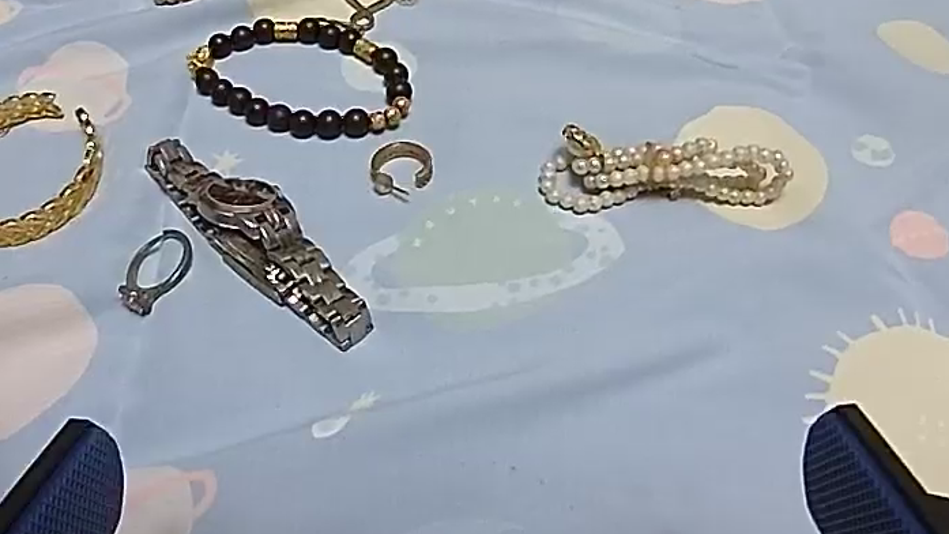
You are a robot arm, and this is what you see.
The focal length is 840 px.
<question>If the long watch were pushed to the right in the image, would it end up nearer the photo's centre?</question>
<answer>Yes</answer>
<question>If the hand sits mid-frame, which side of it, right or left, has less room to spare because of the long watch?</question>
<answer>Left</answer>
